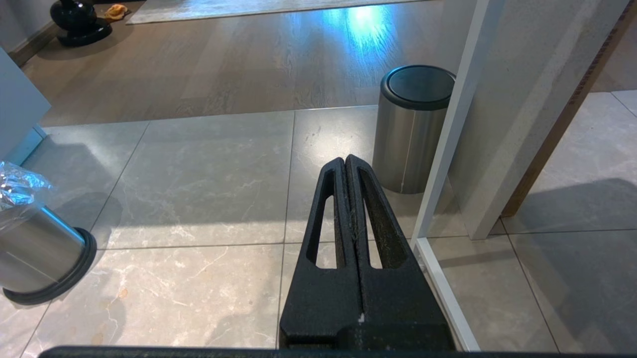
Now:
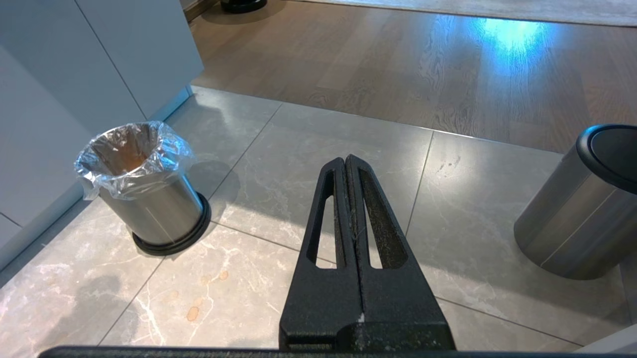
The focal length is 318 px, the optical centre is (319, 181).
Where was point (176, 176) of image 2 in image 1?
[34, 209]
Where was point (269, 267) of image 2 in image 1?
[169, 270]
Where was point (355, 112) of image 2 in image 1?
[223, 112]
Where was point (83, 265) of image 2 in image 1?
out of view
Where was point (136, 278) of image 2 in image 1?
[20, 333]
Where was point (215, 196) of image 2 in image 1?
[96, 225]
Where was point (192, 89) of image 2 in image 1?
[45, 130]
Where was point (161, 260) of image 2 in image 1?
[47, 305]
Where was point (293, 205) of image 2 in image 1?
[180, 209]
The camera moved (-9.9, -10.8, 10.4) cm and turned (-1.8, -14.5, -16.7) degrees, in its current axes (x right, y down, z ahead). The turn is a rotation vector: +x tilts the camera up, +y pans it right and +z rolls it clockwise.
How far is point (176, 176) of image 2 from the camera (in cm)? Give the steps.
In image 1: (34, 209)
Lens distortion: small
Corrected for the turn = (34, 209) rotated by (1.8, 14.5, 16.7) degrees = (158, 136)
Shift in y = 136 - 176 = -40 px
Pixels from centre = 136 - 181 = -45 px
Depth = (focal length * move down - pixels from centre * move ahead) / shift = (318 * (-10.8) - (-45) * 10.4) / (-40) = (-3434.4 - (-468)) / (-40) = -2966.4 / (-40) = 74.2 cm
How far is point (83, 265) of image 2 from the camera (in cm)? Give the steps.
In image 1: out of view, so can't triangulate
Depth by eye ≈ 86.5 cm
